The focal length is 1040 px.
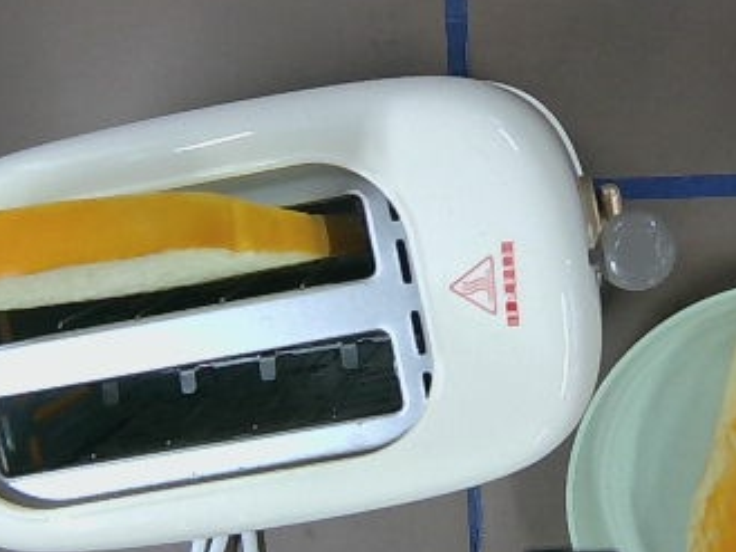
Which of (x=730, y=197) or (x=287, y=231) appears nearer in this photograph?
(x=287, y=231)

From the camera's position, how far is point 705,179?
443mm

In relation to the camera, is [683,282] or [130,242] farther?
[683,282]

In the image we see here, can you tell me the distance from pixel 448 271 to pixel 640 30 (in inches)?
7.54

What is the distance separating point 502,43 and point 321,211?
16.3 centimetres

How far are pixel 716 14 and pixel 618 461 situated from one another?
205 mm

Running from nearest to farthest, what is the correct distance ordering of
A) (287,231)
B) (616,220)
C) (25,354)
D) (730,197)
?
(287,231), (616,220), (25,354), (730,197)

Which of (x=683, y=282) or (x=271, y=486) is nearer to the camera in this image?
(x=271, y=486)

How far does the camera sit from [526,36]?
44.3 cm

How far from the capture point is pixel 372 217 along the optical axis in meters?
0.309

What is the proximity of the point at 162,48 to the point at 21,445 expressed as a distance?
19.6cm

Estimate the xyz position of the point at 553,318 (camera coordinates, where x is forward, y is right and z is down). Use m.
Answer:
(0.299, 0.054, 0.012)

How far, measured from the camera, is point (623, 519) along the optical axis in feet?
1.565

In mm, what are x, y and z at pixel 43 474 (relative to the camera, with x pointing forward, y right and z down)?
(345, -101, 62)

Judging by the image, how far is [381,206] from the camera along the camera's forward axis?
1.010ft

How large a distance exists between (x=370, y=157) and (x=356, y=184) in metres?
0.010

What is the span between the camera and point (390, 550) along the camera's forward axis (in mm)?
507

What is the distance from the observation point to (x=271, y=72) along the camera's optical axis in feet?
1.527

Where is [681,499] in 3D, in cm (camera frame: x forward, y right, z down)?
(47.4, 14.5, 10.4)

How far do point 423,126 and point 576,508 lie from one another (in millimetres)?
232

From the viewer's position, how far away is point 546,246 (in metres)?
0.297

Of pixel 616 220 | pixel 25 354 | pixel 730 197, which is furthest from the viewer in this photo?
pixel 730 197

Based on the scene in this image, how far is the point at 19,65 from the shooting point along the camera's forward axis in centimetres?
48.4
